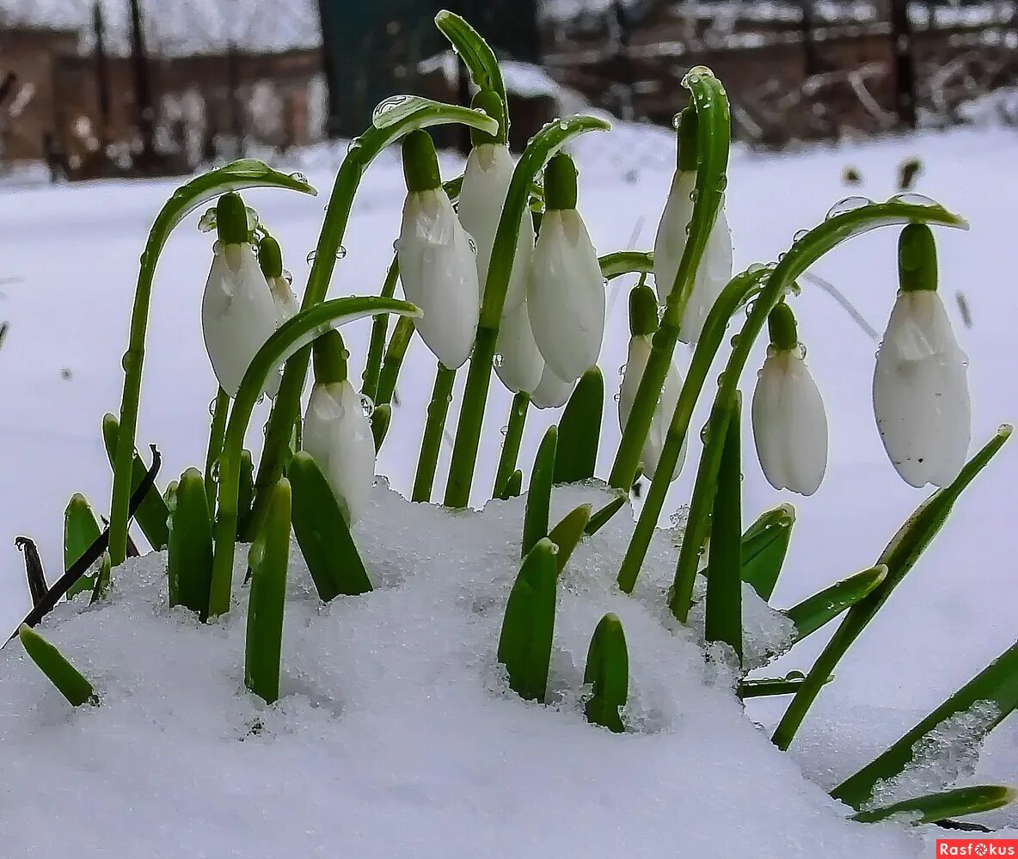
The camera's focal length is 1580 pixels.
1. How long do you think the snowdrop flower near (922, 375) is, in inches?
approximately 1.1 inches
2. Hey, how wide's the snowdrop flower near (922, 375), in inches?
approximately 0.4 inches
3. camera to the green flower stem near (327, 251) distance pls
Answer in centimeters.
approximately 18.1 centimeters
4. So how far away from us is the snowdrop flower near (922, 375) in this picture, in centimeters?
approximately 17.1 centimeters
